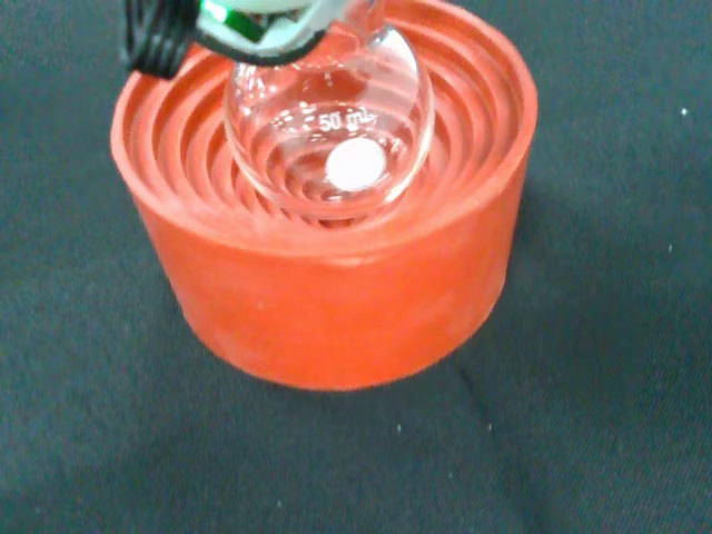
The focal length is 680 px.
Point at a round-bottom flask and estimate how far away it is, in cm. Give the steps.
Location: (329, 130)
Endpoints: (243, 172), (425, 70)
Size in pixels = √((425 - 243)² + (172 - 70)²) = 209 px
Real size ≈ 4.6 cm
Distance from the camera = focal length · real size / size in pixels = 680 · 4.6 / 209 = 15.0 cm
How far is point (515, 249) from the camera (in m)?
0.189
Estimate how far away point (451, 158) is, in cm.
16.0
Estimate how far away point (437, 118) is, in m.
0.170
